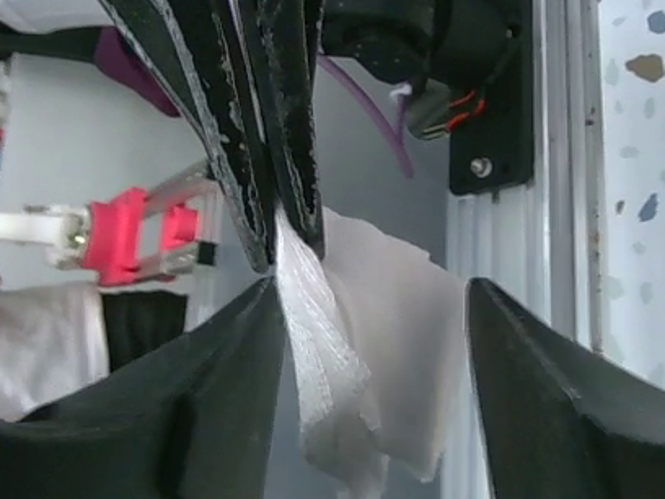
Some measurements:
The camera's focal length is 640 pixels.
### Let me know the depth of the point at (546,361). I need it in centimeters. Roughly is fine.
~9 cm

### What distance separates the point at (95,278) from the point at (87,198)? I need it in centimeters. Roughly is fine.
~114 cm

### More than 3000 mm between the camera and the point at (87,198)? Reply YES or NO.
NO

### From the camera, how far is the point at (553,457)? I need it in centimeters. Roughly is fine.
~8 cm

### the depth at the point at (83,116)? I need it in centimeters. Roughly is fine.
~235 cm

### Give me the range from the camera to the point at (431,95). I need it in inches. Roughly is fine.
~19 in

